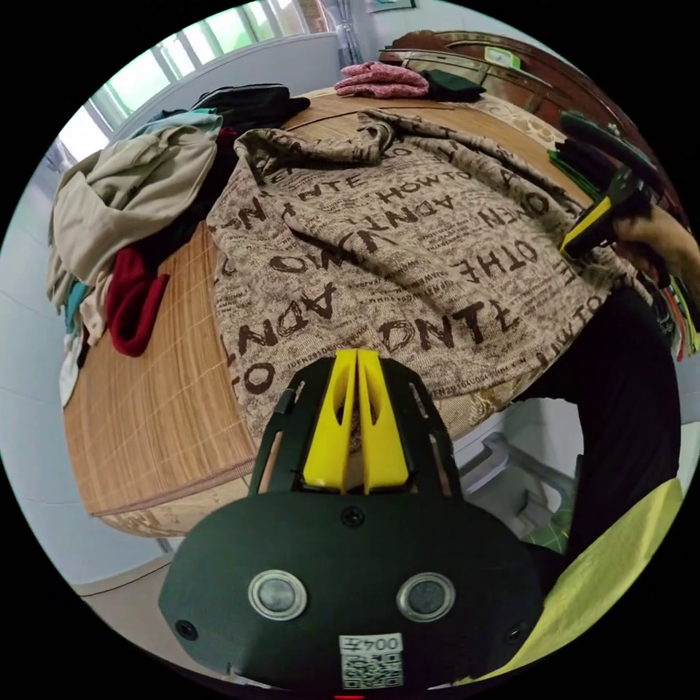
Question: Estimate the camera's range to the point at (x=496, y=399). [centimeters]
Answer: 21 centimeters

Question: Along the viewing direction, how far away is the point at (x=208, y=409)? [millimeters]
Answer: 210 millimeters

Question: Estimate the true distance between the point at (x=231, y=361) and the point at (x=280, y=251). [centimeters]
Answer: 15 centimeters

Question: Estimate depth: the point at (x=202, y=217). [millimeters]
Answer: 318 millimeters

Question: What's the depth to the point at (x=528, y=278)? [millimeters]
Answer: 208 millimeters

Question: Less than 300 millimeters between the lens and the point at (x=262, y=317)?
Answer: yes

